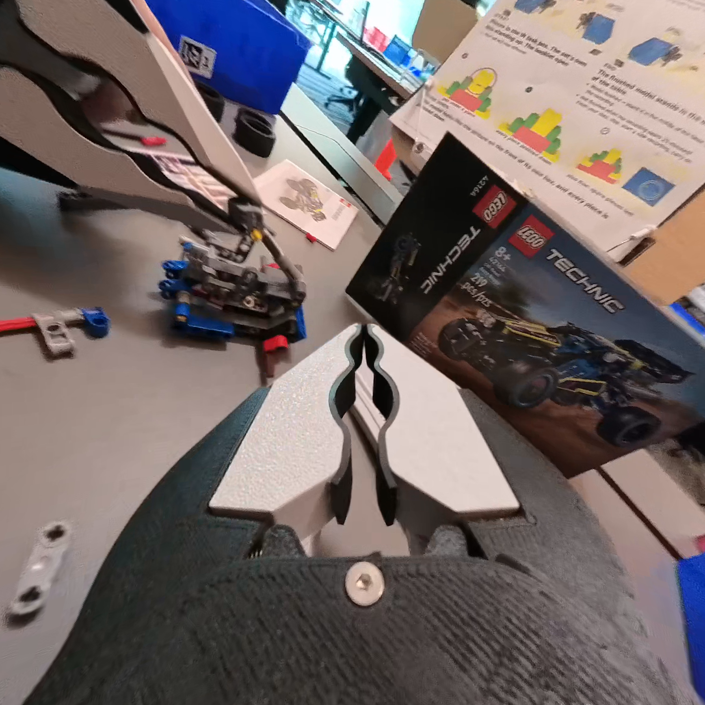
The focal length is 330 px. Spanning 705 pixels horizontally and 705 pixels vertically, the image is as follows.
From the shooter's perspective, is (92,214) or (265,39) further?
(265,39)

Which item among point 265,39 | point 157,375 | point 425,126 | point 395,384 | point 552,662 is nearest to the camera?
point 552,662

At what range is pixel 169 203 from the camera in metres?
0.144

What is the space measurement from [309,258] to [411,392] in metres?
0.239

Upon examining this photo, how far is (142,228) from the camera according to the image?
0.723ft

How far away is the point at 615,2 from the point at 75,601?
22.33 inches

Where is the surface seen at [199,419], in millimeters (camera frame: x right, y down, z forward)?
(-73, 32, 160)

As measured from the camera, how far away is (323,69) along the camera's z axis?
4.665m

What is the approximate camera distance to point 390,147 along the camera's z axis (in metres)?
2.935

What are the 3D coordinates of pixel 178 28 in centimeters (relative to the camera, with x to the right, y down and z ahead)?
(-18.3, -34.3, 35.7)

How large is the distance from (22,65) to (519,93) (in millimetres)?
385

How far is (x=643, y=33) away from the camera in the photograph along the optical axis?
0.293 meters

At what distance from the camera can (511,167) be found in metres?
0.320

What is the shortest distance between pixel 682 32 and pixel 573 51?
0.274ft

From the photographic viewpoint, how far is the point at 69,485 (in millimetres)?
121

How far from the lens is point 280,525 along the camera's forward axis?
0.061 m

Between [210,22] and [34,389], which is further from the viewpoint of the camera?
[210,22]
